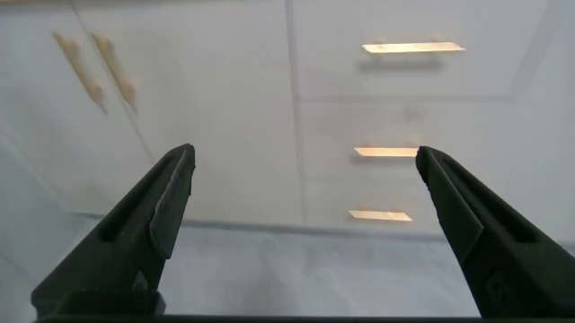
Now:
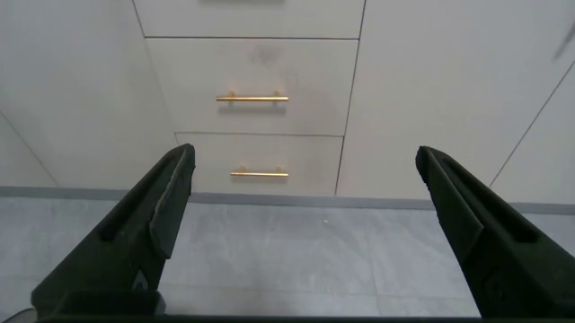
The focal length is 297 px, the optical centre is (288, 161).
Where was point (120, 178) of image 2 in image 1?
[238, 213]
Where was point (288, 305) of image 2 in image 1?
out of view
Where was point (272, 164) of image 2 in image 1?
[390, 204]
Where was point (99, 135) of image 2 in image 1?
[230, 178]
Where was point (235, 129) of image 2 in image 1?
[363, 175]
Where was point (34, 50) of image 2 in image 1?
[194, 111]
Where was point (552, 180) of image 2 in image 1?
out of view
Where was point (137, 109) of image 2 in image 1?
[272, 157]
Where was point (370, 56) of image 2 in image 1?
[517, 113]
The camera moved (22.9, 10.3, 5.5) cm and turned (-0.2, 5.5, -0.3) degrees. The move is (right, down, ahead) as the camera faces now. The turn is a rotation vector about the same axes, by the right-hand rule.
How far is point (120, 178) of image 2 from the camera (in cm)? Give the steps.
In image 1: (238, 213)
Lens distortion: small
With the camera's turn undone = (238, 213) rotated by (0.2, -5.5, 0.3) degrees = (208, 213)
Parallax in x = 208 - 120 = 88 px
Pixels from centre = 208 - 288 = -80 px
Depth = (focal length * move right - pixels from centre * move ahead) / parallax = (297 * 22.9 - (-80) * 5.5) / 88 = (6801.3 - (-440)) / 88 = 7241.3 / 88 = 82.3 cm
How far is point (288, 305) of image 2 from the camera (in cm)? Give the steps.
In image 1: out of view, so can't triangulate
Estimated depth ≈ 70.3 cm
